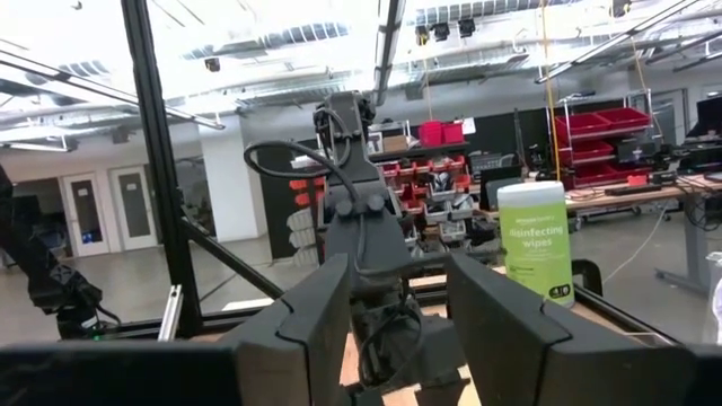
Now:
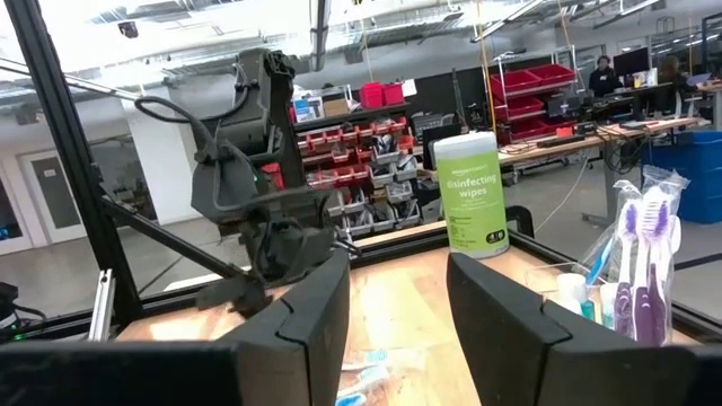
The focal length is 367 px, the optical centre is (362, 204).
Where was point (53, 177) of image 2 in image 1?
[134, 191]
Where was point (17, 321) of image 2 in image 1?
[97, 323]
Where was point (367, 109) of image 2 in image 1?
[425, 147]
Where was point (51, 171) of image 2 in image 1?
[132, 186]
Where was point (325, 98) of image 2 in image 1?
[384, 133]
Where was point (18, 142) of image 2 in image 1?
[111, 158]
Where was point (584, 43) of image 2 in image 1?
[663, 86]
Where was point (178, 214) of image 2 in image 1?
[237, 234]
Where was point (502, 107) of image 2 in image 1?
[566, 150]
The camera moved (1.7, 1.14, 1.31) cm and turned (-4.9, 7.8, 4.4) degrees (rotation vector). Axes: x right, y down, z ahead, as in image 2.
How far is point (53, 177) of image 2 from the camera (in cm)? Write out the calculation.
In image 1: (134, 191)
Lens distortion: small
Without the rotation = (134, 191) rotated by (4.9, -7.8, -4.4) degrees = (55, 178)
Shift in x = 55 - 53 = 2 px, too small to triangulate
Depth ≈ 474.3 cm
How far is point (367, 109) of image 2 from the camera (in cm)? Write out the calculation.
In image 1: (425, 147)
Lens distortion: small
Without the rotation = (425, 147) rotated by (4.9, -7.8, -4.4) degrees = (369, 113)
Shift in y = 113 - 109 = 4 px, too small to triangulate
Depth ≈ 230.0 cm
